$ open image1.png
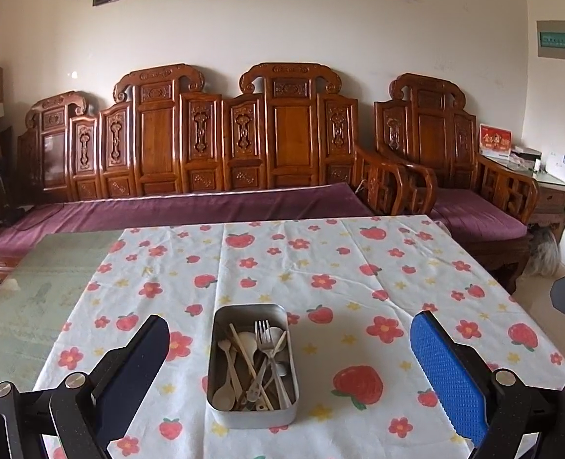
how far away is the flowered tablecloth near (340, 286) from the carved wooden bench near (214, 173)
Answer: ~1.06 metres.
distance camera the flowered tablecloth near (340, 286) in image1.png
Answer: ~0.64 metres.
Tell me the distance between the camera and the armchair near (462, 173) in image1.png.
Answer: ~1.57 metres.
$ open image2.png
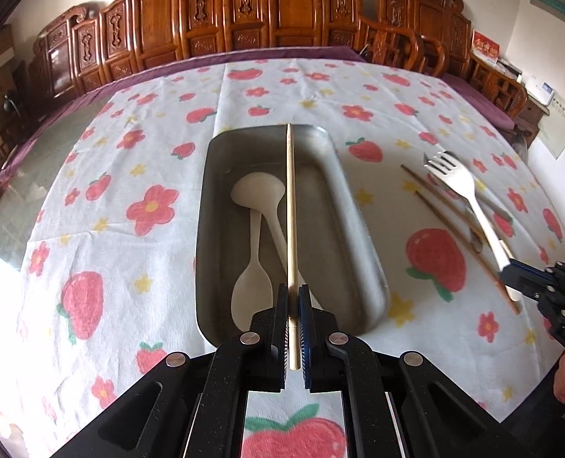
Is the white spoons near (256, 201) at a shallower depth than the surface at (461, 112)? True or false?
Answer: True.
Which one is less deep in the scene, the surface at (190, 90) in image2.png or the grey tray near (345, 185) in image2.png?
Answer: The grey tray near (345, 185) in image2.png.
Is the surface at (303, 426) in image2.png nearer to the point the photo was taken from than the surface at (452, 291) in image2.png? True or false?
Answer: True.
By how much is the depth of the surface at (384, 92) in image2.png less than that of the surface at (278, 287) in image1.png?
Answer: 0.21 metres.
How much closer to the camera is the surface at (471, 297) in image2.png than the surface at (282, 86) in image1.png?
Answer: 1.23 metres.
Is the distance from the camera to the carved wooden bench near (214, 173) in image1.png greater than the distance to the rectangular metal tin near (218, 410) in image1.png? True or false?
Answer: True.
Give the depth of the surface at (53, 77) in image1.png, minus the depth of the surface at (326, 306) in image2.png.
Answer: 1.06 metres.
